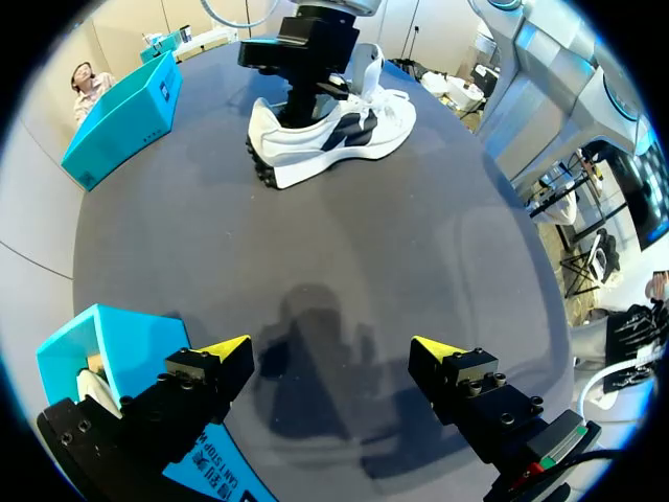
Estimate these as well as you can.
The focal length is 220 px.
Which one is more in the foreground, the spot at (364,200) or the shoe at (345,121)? The shoe at (345,121).
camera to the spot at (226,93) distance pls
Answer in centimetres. Approximately 37.8 cm.
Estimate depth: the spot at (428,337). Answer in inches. Approximately 9.7 in.
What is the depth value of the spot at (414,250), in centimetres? Approximately 28.0 cm.
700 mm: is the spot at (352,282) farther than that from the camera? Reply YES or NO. NO.
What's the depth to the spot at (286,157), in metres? Approximately 0.256 m.
